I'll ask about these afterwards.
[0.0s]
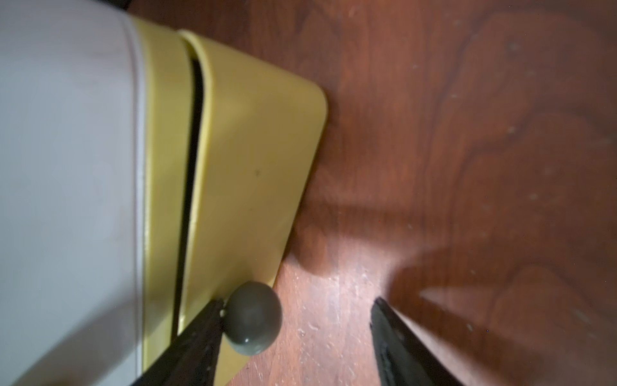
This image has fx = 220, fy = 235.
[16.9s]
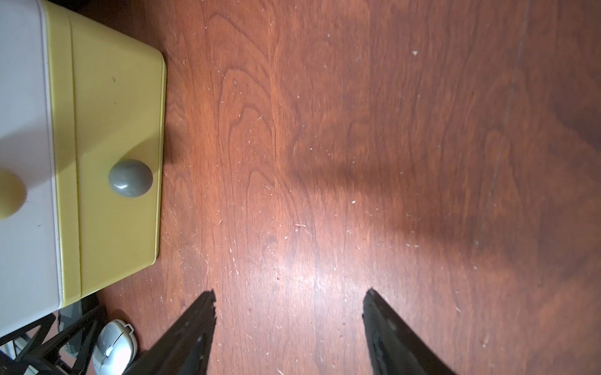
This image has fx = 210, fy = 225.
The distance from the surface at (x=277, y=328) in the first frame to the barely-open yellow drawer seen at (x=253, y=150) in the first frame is 7 cm.
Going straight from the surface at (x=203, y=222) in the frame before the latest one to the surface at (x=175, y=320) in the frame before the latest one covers 5 cm.
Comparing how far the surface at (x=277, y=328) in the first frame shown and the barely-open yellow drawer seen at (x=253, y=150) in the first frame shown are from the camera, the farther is the surface at (x=277, y=328) in the first frame shown.
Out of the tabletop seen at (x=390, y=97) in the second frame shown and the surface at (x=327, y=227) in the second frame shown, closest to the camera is the tabletop seen at (x=390, y=97) in the second frame shown.
